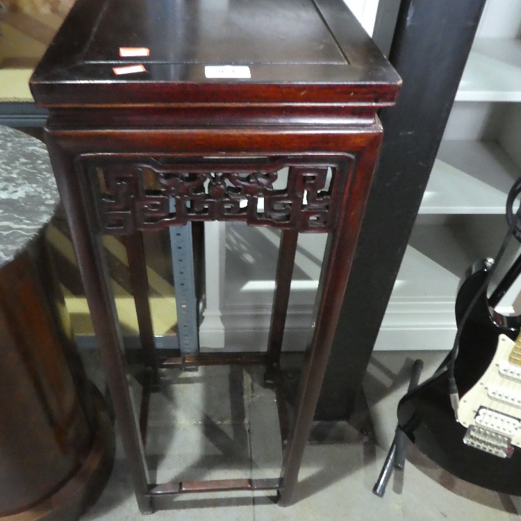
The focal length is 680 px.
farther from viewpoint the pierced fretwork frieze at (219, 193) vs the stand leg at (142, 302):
The stand leg.
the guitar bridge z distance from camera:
98 centimetres.
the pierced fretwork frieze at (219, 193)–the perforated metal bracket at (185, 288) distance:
43 centimetres.
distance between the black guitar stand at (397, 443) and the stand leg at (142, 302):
46 centimetres.
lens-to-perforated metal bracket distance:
110 centimetres.
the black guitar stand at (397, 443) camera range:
109 centimetres.
